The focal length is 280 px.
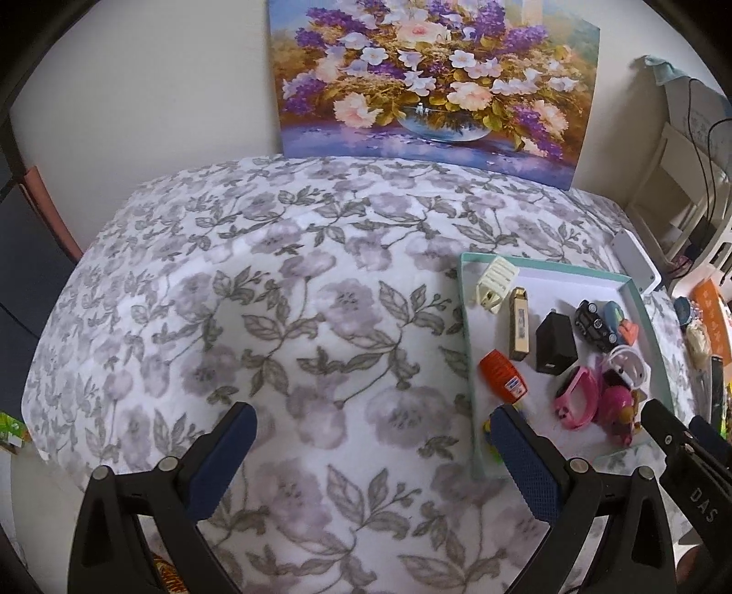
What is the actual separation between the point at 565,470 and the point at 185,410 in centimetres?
30.6

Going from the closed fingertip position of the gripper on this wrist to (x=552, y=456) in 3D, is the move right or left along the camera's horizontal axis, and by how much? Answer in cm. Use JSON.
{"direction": "right", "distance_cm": 5.8}

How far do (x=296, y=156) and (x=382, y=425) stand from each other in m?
0.51

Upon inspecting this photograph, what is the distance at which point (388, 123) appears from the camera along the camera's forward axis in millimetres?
409

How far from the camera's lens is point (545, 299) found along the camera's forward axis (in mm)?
290

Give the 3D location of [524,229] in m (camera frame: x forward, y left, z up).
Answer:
(0.357, -0.228, 0.137)

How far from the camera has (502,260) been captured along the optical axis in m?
0.26

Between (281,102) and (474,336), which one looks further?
(281,102)

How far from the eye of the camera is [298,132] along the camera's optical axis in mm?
437

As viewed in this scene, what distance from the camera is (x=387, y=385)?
250mm

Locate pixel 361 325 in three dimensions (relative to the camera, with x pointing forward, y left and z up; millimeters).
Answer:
(282, 9, -4)

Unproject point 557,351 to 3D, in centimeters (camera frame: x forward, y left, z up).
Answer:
(21.4, -17.0, -2.7)

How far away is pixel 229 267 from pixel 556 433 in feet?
1.38

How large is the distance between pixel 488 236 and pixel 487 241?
0.01 m

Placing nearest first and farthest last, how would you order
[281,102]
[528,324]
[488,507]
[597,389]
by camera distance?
[488,507]
[597,389]
[528,324]
[281,102]

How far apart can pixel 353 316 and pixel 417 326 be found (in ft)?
0.22

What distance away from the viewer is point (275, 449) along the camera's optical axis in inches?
8.64

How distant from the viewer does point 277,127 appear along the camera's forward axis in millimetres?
470

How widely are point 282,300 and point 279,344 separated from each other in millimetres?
54

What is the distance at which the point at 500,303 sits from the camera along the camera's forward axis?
28.2cm

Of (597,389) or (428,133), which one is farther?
(428,133)

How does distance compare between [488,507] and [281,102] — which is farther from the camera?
[281,102]

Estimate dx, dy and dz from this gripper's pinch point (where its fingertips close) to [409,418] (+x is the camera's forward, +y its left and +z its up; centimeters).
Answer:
(10.4, -3.4, -5.0)

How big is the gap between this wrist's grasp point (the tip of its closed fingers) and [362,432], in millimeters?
115

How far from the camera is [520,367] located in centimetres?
25.0

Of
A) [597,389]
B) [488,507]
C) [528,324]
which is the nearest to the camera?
[488,507]

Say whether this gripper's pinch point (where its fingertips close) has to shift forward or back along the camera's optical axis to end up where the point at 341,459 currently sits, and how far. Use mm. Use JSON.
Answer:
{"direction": "forward", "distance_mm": 86}
